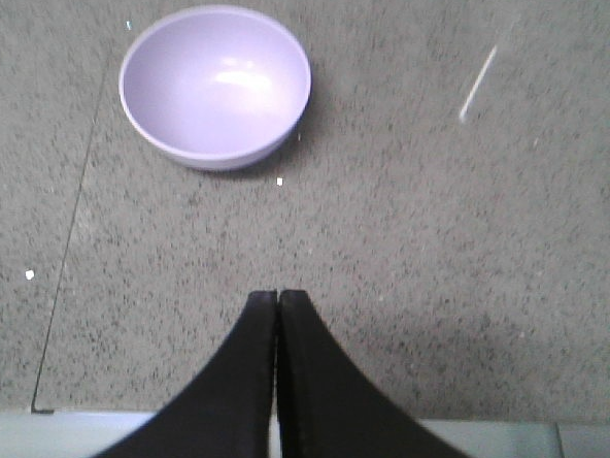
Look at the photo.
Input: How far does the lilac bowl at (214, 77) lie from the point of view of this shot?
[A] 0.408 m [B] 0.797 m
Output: [A] 0.408 m
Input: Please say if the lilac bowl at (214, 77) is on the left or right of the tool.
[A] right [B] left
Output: [B] left
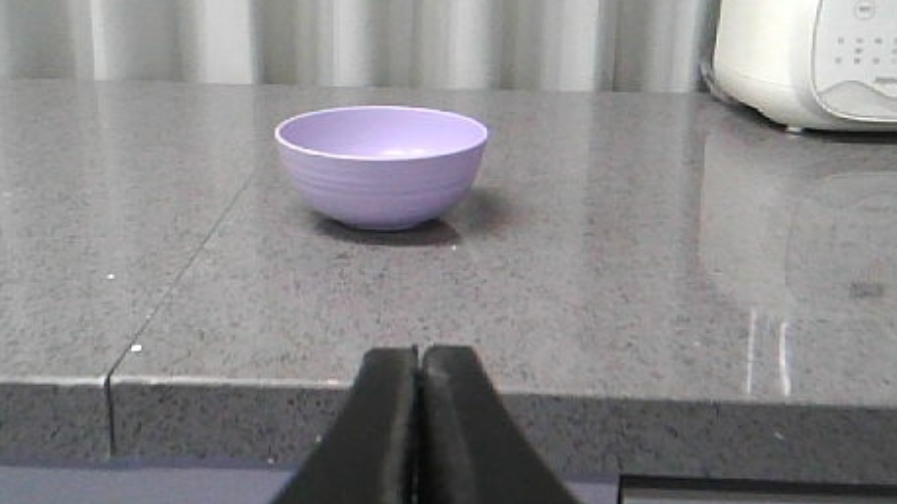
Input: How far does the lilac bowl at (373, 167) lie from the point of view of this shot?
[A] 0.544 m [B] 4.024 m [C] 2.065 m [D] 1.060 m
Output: [A] 0.544 m
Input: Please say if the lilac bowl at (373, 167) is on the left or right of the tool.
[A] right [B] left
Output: [B] left
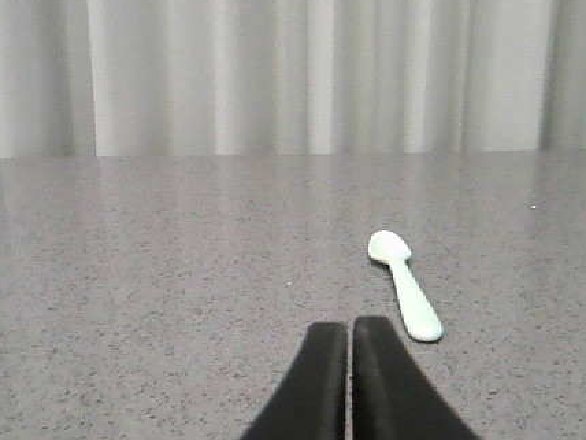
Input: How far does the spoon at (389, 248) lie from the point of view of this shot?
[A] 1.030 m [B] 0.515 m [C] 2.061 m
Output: [B] 0.515 m
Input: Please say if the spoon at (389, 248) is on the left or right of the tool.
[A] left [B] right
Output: [B] right
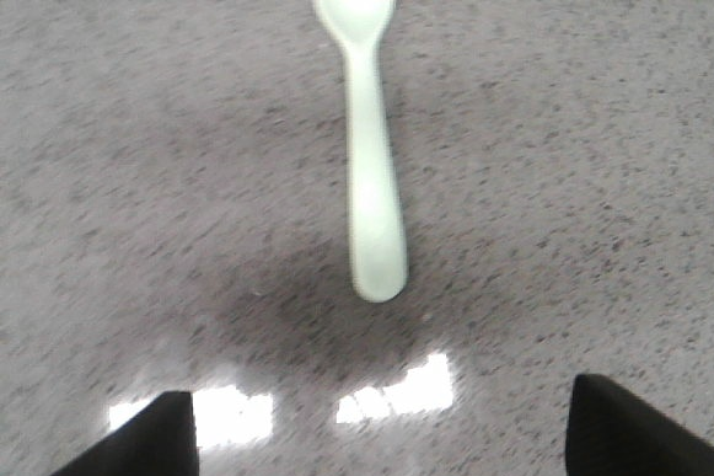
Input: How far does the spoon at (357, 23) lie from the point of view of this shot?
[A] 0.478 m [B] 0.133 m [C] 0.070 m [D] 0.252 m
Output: [D] 0.252 m
